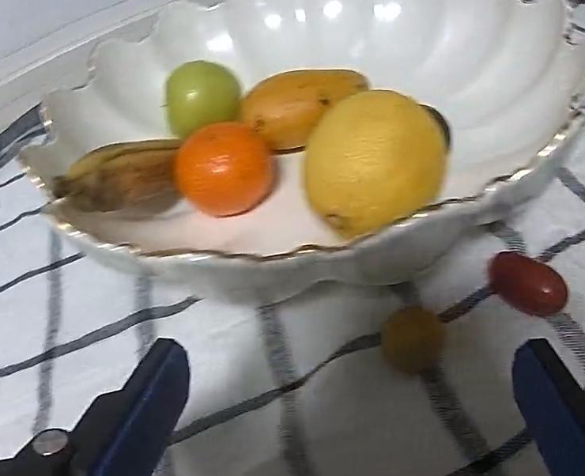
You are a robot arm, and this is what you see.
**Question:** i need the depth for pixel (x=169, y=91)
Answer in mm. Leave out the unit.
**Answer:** 256

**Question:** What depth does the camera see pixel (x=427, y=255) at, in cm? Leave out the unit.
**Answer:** 14.9

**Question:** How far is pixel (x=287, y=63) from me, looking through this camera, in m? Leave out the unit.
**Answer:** 0.323

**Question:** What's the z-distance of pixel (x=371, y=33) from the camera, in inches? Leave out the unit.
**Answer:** 12.2

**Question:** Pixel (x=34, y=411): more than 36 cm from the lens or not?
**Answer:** nope

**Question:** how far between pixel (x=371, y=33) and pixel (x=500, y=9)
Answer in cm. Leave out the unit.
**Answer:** 9.3

